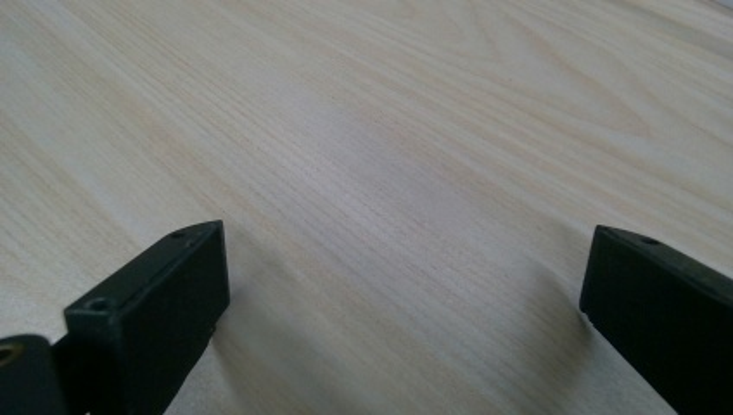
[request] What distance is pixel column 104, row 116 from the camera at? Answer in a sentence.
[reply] The depth of pixel column 104, row 116 is 12.2 centimetres.
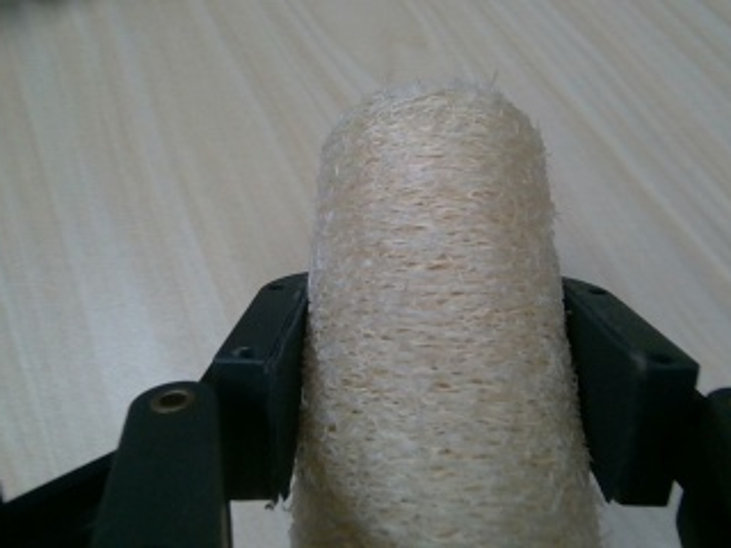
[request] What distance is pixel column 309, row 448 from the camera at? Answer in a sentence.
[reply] The depth of pixel column 309, row 448 is 7.4 centimetres.
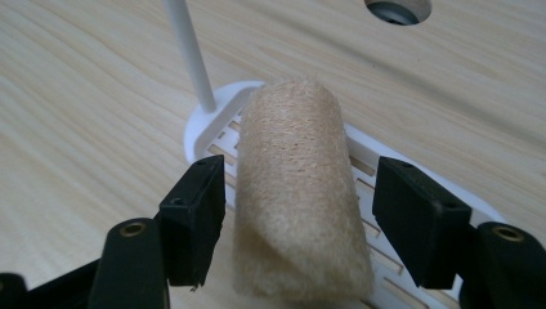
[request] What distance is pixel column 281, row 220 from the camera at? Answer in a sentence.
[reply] The depth of pixel column 281, row 220 is 7.8 centimetres.
